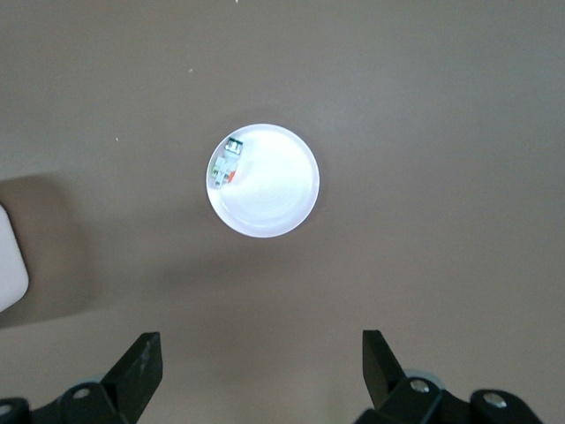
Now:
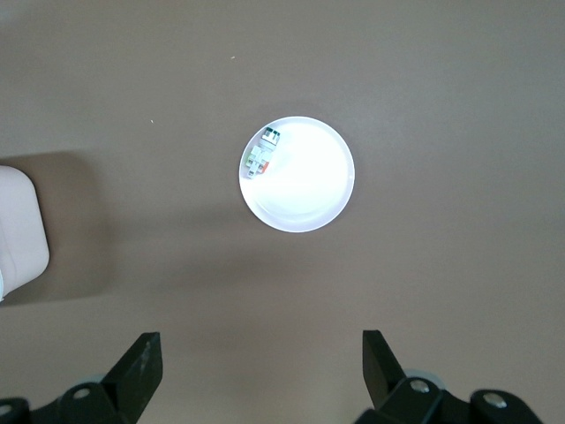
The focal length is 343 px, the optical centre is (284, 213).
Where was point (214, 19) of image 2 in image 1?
[168, 34]
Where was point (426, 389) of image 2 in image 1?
on the gripper
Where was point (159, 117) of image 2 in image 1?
[123, 134]
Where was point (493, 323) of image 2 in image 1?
[466, 309]
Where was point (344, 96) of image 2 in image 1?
[303, 101]
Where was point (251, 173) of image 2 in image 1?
[217, 183]
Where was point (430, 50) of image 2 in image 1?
[383, 49]
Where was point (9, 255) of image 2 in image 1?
out of view
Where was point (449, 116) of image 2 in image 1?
[408, 112]
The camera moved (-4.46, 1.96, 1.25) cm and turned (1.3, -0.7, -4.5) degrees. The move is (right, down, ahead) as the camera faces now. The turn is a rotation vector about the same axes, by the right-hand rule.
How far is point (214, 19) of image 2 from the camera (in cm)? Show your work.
In image 1: (168, 34)
Lens distortion: small
Corrected for the turn = (168, 34) rotated by (-1.3, 0.7, 4.5) degrees = (188, 36)
Disparity in x = 188 - 214 = -26 px
Pixels from centre = 188 - 284 = -96 px
Depth = (focal length × move right - pixels from centre × move ahead) / disparity = (343 × (-4.46) - (-96) × 1.25) / (-26) = (-1529.78 - (-120)) / (-26) = -1409.78 / (-26) = 54.2 cm
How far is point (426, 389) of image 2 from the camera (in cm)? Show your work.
In image 1: it moves with the camera, so can't triangulate
Estimated depth ≈ 10.1 cm
